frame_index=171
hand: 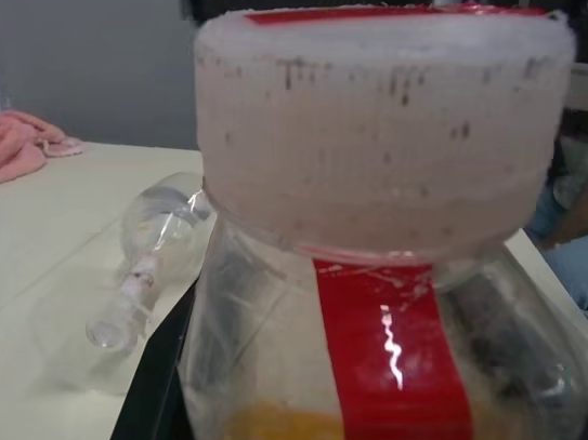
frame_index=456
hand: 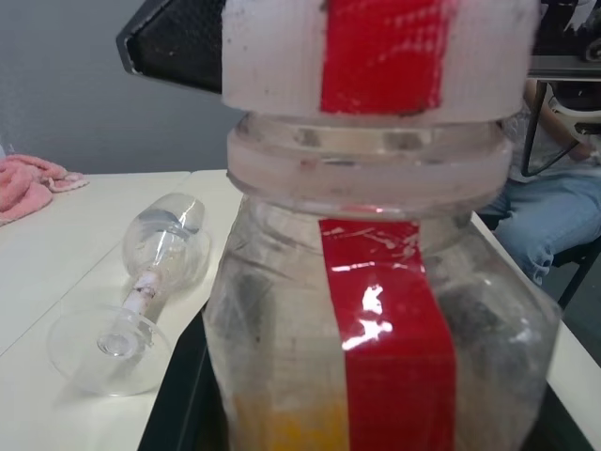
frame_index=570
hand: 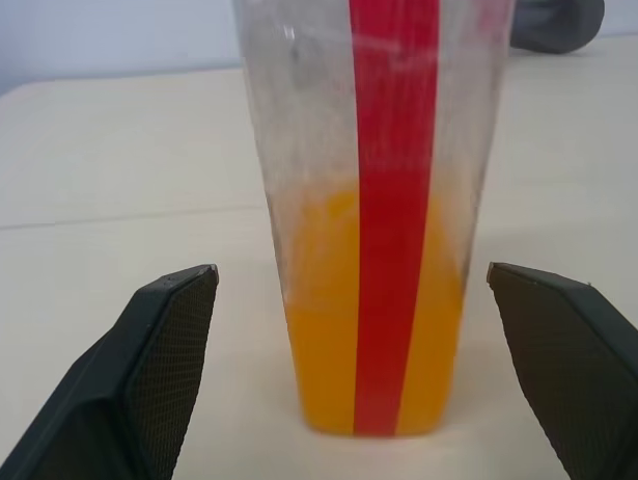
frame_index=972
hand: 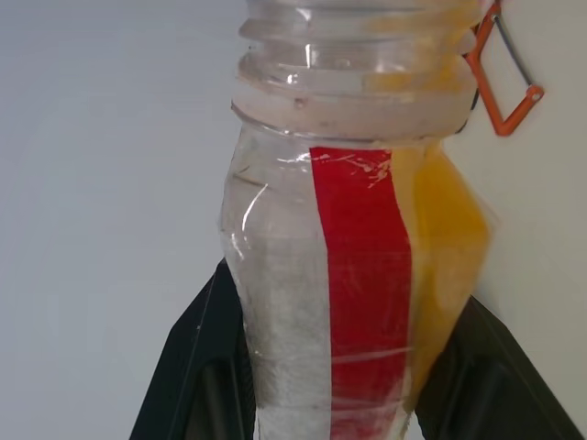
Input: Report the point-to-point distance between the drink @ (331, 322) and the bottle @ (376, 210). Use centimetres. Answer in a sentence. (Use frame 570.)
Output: Measured point to point, the drink @ (331, 322) and the bottle @ (376, 210) are 3.1 centimeters apart.
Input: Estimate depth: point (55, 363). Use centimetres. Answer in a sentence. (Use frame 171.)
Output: Looking through the camera, point (55, 363) is about 24.3 centimeters away.
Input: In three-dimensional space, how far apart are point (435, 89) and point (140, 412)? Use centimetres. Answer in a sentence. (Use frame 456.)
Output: Measured point to point, point (435, 89) and point (140, 412) are 23.3 centimeters apart.
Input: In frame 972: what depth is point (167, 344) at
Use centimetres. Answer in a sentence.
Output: The distance between the lens and point (167, 344) is 6.5 centimeters.
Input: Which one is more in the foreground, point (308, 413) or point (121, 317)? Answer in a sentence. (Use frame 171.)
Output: Between point (121, 317) and point (308, 413), the nearer to the camera turns out to be point (308, 413).
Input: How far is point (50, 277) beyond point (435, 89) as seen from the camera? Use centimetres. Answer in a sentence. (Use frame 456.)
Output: The depth offset of point (50, 277) relative to point (435, 89) is 29.2 centimeters.
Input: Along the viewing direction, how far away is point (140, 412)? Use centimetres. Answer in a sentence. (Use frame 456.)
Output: The camera is separated from point (140, 412) by 21.4 centimeters.
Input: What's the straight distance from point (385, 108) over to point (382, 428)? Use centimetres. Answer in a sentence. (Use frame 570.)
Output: Measured point to point, point (385, 108) and point (382, 428) are 8.4 centimeters apart.
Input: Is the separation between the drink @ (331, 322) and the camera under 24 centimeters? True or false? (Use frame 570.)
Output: true
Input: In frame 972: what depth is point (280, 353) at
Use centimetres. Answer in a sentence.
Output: The distance from the camera to point (280, 353) comes out to 6.7 centimeters.
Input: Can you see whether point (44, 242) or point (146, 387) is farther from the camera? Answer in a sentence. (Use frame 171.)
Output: Between point (44, 242) and point (146, 387), the more distant from the lens is point (44, 242).
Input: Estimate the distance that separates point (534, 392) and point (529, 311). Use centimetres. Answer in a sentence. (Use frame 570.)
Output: The distance separating point (534, 392) and point (529, 311) is roughly 1.6 centimeters.
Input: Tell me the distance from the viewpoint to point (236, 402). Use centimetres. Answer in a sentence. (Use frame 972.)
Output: From where the picture was taken, point (236, 402) is about 6.6 centimeters away.
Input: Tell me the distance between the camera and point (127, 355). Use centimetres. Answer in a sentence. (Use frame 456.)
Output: Seen from the camera, point (127, 355) lies at a depth of 25.1 centimeters.
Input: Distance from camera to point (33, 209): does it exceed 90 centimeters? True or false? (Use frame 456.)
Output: false
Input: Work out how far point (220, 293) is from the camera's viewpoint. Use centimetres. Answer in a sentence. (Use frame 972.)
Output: Looking through the camera, point (220, 293) is about 7.3 centimeters away.
